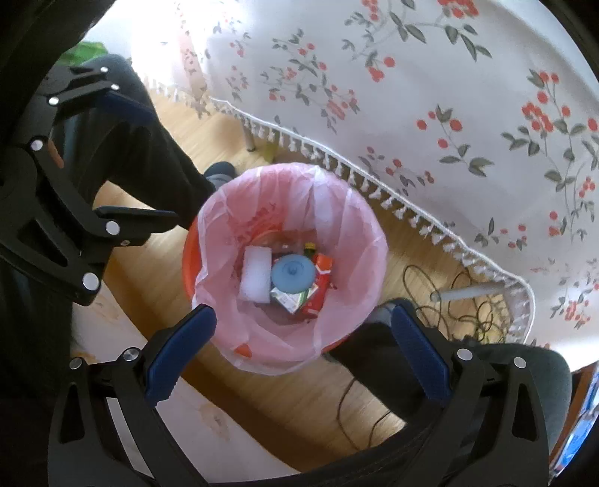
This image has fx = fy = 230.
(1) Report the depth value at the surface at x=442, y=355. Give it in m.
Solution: 0.065m
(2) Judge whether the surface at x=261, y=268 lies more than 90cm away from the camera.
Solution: No
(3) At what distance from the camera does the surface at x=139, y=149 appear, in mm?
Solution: 229mm
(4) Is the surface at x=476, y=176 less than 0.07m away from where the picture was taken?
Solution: No
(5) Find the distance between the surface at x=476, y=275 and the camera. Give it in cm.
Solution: 59.1cm
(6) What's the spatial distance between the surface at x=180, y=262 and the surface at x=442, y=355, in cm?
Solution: 63.5cm
